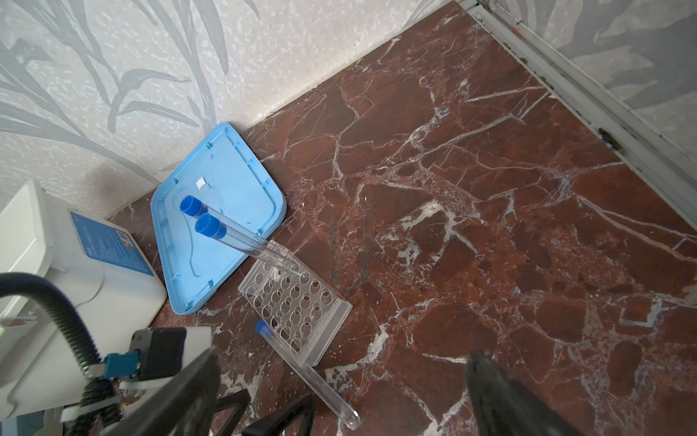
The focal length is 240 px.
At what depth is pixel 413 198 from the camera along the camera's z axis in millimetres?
310

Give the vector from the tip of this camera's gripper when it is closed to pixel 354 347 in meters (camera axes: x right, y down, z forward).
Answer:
(0.018, 0.082, 0.176)

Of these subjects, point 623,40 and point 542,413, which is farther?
point 623,40

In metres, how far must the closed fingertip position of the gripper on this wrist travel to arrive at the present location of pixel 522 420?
0.058

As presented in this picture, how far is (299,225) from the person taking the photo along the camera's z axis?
36.9cm

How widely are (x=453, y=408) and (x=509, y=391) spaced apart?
0.622 ft

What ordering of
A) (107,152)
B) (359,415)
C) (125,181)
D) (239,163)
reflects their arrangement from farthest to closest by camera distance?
(125,181)
(107,152)
(239,163)
(359,415)

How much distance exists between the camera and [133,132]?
0.530m

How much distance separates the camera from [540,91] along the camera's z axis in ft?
0.965

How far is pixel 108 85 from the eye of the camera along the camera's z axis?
17.86 inches

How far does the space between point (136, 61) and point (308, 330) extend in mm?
522

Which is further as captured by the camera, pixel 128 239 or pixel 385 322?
pixel 128 239

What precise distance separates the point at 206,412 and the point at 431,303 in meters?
0.223

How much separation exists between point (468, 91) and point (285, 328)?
1.259 ft

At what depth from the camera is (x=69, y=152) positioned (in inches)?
21.06

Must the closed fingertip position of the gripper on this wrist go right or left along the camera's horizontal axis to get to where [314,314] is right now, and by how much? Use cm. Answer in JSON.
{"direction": "left", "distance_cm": 2.9}

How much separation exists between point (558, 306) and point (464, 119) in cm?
22.3

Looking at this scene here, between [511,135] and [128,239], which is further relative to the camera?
[128,239]

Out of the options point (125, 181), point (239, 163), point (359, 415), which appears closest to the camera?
point (359, 415)

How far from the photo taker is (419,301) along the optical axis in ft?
0.856

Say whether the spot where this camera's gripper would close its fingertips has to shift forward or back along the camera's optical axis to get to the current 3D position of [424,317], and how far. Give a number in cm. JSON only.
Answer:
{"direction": "forward", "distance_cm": 15.8}

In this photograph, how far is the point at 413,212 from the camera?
11.90 inches

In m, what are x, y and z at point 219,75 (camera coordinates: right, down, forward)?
(-0.233, -0.263, 0.478)

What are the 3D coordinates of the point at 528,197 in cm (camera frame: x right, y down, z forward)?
(19.7, -2.2, 25.6)

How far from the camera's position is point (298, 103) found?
0.487 metres

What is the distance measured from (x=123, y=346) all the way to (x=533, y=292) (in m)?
0.562

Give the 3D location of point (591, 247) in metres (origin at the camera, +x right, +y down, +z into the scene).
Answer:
(0.226, 0.024, 0.219)
